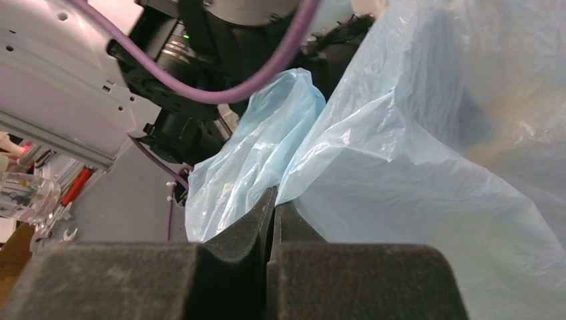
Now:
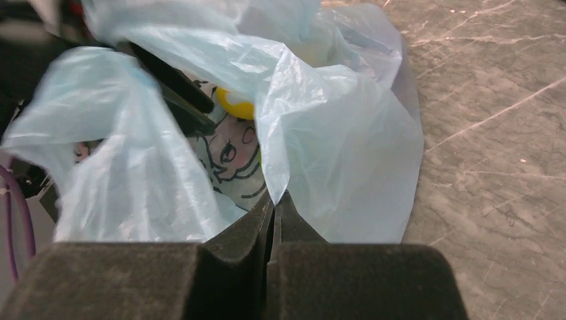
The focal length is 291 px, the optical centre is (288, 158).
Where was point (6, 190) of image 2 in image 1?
[171, 198]
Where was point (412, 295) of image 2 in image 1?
on the gripper
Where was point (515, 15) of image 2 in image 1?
out of view
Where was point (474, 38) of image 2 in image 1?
out of view
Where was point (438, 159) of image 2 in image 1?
out of view
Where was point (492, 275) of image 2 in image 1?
out of view
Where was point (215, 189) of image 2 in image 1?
hidden
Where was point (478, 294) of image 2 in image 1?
out of view
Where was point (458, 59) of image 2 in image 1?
out of view
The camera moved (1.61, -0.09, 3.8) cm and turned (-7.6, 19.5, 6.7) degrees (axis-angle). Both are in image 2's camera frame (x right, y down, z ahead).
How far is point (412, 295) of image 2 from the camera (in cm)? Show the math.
In image 1: it moves with the camera, so can't triangulate
Depth by eye ≈ 3.0 cm
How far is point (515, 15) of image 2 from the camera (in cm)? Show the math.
In image 1: out of view, so can't triangulate
Depth by eye ≈ 30.2 cm
